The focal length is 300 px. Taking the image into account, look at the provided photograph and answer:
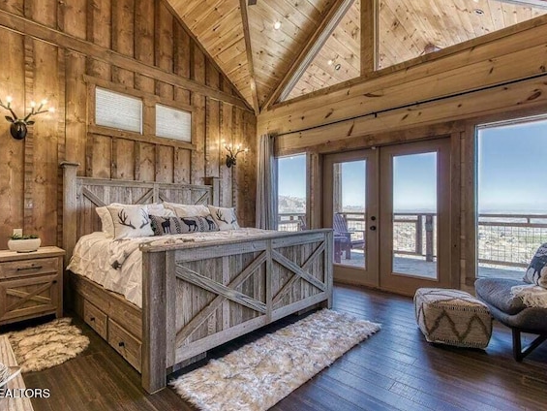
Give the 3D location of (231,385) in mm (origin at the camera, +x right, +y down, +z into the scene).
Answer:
(-286, 1229, 2021)

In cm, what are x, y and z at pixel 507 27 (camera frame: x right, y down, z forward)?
(266, -202, 341)

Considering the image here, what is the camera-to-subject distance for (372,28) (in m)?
4.39

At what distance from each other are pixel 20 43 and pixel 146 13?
176 cm

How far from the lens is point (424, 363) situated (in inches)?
94.4

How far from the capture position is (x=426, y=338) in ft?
9.08

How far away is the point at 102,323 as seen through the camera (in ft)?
8.71

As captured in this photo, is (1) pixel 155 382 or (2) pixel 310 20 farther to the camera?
(2) pixel 310 20

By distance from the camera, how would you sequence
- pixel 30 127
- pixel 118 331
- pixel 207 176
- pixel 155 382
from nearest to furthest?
pixel 155 382, pixel 118 331, pixel 30 127, pixel 207 176

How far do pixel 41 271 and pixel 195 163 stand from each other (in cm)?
265

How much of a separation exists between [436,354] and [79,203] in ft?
13.6

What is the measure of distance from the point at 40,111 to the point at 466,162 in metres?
5.12

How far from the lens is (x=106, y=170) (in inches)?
156

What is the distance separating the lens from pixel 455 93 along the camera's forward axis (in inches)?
147

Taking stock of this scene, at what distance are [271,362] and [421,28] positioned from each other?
4445 mm

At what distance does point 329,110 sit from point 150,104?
2.83m

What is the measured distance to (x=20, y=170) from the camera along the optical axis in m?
3.31

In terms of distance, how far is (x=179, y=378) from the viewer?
2.11 meters

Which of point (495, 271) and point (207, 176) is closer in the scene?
point (495, 271)

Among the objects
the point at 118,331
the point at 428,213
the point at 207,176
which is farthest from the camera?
the point at 207,176

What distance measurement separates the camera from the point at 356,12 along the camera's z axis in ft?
14.8

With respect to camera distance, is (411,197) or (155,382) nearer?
(155,382)

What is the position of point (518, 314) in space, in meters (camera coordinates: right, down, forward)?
(1.94, 0.86, 2.38)
